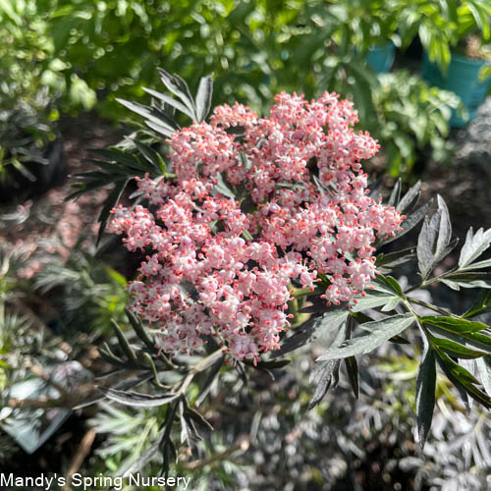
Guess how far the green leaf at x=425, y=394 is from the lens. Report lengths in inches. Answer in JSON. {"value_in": 11.1}
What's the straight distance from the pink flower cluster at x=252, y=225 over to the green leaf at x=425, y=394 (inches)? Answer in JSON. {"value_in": 4.3}
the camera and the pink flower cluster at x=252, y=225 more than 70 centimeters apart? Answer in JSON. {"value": false}
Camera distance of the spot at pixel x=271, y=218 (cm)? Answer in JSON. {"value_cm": 30.6}
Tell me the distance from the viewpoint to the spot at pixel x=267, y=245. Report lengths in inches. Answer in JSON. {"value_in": 11.5}
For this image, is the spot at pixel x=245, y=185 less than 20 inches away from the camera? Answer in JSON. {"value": true}
